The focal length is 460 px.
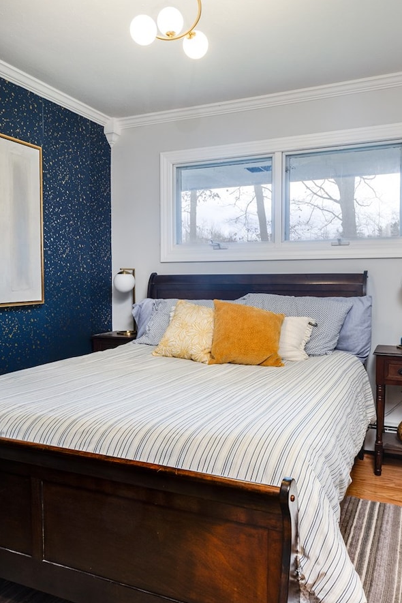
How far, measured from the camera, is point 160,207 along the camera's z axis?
3.93 metres

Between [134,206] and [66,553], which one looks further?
[134,206]

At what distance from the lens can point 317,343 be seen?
2892 mm

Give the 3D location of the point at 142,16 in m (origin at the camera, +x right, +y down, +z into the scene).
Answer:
(-0.24, -1.16, 1.88)

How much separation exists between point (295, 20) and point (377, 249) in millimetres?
1572

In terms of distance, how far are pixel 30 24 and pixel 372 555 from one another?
121 inches

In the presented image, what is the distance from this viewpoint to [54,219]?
3449 millimetres

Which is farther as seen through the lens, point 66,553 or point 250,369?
point 250,369

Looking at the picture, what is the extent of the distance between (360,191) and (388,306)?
2.81 feet

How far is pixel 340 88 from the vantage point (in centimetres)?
327

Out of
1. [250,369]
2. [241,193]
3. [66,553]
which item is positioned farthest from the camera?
[241,193]

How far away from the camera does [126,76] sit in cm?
313

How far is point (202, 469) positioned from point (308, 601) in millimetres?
428

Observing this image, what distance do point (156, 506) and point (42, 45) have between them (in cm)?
261

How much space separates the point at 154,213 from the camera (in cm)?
397

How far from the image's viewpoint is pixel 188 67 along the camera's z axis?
299 cm

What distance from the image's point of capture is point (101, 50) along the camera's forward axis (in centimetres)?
277

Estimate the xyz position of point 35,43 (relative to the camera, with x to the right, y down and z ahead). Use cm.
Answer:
(-96, -149, 269)

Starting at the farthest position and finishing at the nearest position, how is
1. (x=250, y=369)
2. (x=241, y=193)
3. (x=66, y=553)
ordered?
(x=241, y=193) → (x=250, y=369) → (x=66, y=553)

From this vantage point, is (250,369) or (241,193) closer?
(250,369)

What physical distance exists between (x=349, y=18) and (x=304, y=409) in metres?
2.06

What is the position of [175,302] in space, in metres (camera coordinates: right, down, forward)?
(-0.18, 0.01, 3.36)

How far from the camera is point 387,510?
2.37 m
